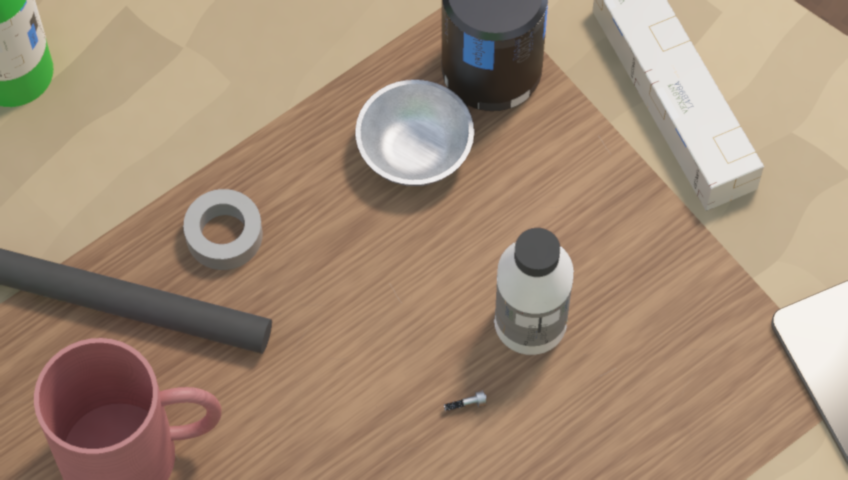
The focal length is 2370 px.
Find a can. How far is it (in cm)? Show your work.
Location: (493, 50)
Endpoints: (441, 55), (543, 55)
Size in pixels = 543 - 441 = 102 px
Physical size ~ 7.3 cm
Depth = focal length * physical size / size in pixels = 2370 * 7.3 / 102 = 169.6 cm
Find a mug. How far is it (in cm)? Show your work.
Location: (109, 410)
Endpoints: (35, 409), (221, 409)
Size in pixels = 221 - 35 = 186 px
Physical size ~ 12.2 cm
Depth = focal length * physical size / size in pixels = 2370 * 12.2 / 186 = 155.5 cm
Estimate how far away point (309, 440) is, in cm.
161.1
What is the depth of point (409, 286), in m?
1.659
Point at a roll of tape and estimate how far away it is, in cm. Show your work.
Location: (216, 208)
Endpoints: (215, 190), (231, 268)
Size in pixels = sqrt((231 - 215)**2 + (268 - 190)**2) = 80 px
Physical size ~ 5.8 cm
Depth = focal length * physical size / size in pixels = 2370 * 5.8 / 80 = 171.8 cm
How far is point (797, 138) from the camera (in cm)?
170.8
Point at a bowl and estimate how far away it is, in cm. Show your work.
Location: (414, 132)
Endpoints: (375, 171), (453, 93)
Size in pixels = sqrt((453 - 375)**2 + (171 - 93)**2) = 110 px
Physical size ~ 8.0 cm
Depth = focal length * physical size / size in pixels = 2370 * 8.0 / 110 = 172.4 cm
